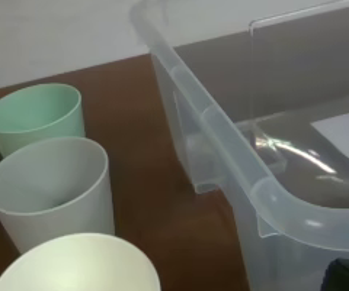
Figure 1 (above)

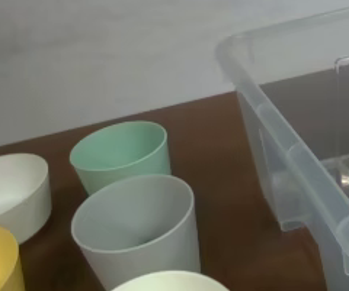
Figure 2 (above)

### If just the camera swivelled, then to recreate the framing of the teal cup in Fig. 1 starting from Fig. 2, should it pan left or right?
right

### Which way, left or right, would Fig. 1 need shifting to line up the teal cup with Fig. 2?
right

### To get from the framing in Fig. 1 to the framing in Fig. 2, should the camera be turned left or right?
left

